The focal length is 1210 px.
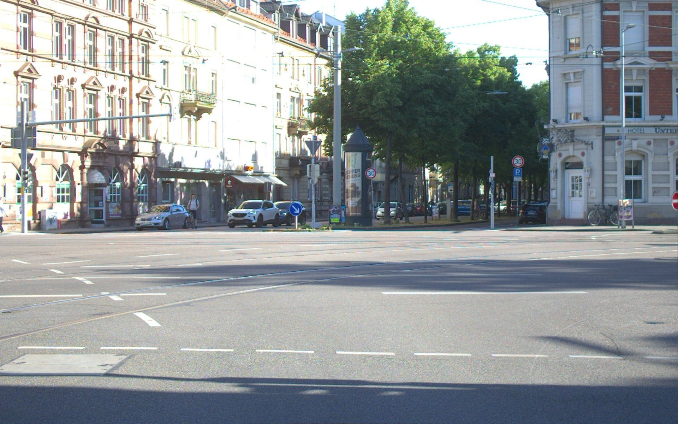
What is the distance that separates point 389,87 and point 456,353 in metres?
56.0

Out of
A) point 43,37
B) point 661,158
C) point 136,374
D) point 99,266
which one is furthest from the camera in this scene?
point 43,37

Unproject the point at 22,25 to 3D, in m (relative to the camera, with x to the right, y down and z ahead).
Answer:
(-15.69, -9.02, 60.40)

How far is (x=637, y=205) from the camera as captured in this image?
172 feet

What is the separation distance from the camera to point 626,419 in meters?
8.14

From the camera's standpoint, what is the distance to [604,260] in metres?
24.3

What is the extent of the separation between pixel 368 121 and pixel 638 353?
60.1 meters

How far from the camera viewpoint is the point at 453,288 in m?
18.1

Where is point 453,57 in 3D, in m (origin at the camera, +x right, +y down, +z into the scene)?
(6.67, -8.52, 69.09)

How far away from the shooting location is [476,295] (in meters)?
16.8

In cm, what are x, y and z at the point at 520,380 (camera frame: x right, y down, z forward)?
(146, 136, 960)

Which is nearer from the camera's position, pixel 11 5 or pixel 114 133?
pixel 11 5

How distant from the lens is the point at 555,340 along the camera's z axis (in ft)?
39.6

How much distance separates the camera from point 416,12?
229ft

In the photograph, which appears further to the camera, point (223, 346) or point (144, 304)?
point (144, 304)

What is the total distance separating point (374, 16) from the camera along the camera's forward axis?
7035 cm

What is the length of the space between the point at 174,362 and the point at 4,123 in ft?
169

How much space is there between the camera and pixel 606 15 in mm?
57446

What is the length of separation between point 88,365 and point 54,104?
2183 inches

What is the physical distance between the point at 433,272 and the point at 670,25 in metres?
40.3

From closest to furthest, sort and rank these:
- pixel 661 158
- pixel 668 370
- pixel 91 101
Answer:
pixel 668 370
pixel 661 158
pixel 91 101

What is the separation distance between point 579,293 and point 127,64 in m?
57.7
